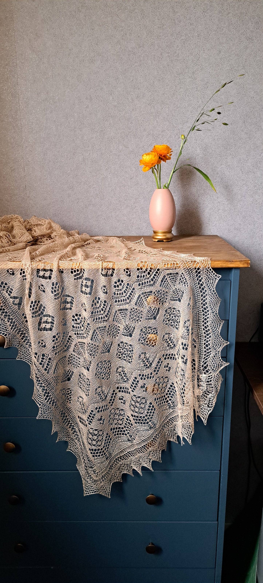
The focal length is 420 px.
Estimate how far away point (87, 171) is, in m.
1.388
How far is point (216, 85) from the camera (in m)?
1.318
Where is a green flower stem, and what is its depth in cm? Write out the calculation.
Pixel: (191, 129)
Edges: (164, 185), (240, 75)
Apparent size = sqrt((240 - 164)^2 + (185 - 75)^2) = 134 px
Actual size: about 41.6 cm
Distance from the camera = focal length * actual size / apparent size = 420 * 41.6 / 134 = 130.4 cm
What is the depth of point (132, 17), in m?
1.282
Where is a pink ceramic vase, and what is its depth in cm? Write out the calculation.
Pixel: (162, 214)
Edges: (162, 188), (162, 240)
Apparent size = 240 - 188 = 52 px
Actual size: about 15.2 cm
Distance from the camera = focal length * actual size / apparent size = 420 * 15.2 / 52 = 122.8 cm
